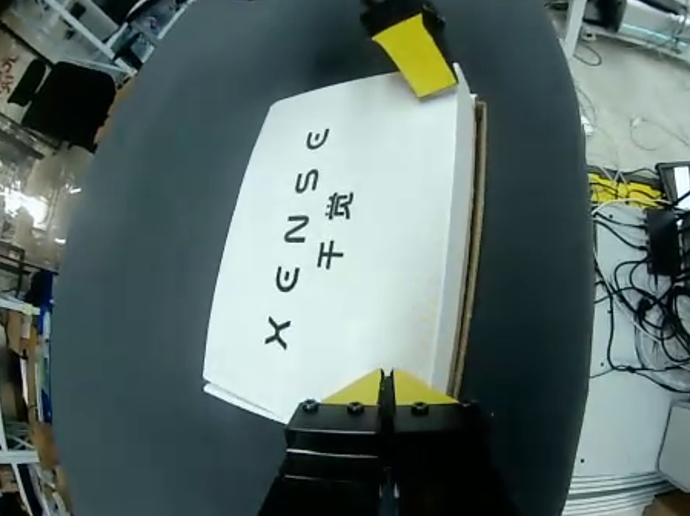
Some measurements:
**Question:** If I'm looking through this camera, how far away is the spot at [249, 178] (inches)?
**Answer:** around 8.0 in

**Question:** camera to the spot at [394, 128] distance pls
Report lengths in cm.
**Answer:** around 15.1 cm

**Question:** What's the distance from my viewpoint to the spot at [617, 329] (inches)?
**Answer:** around 24.1 in

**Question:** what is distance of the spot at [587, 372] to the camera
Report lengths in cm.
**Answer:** around 14.1 cm

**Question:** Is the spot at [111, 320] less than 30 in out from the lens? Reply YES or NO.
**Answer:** YES

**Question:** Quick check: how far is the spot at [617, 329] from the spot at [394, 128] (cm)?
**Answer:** around 86.2 cm

